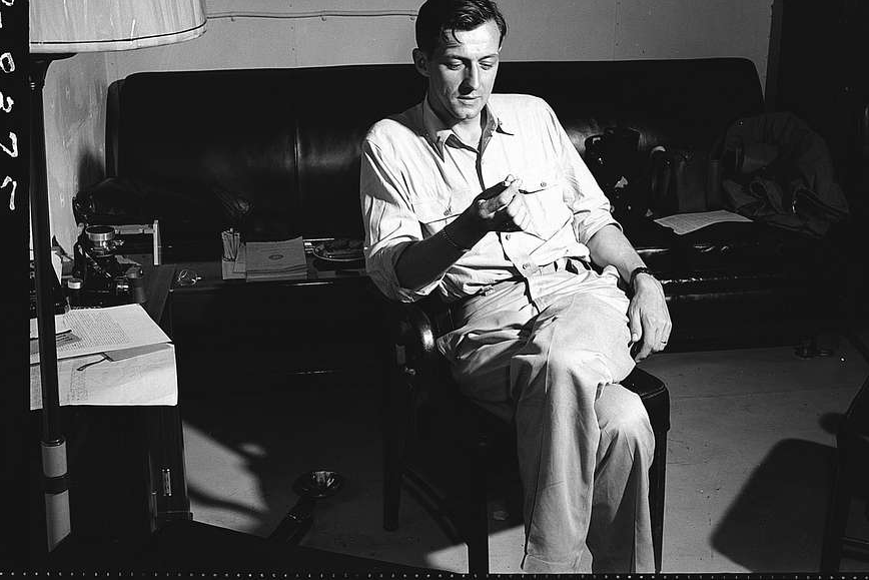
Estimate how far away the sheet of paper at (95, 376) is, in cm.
177.3
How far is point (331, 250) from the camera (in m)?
3.19
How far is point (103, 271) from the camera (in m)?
2.21
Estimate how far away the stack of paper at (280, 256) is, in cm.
311.7
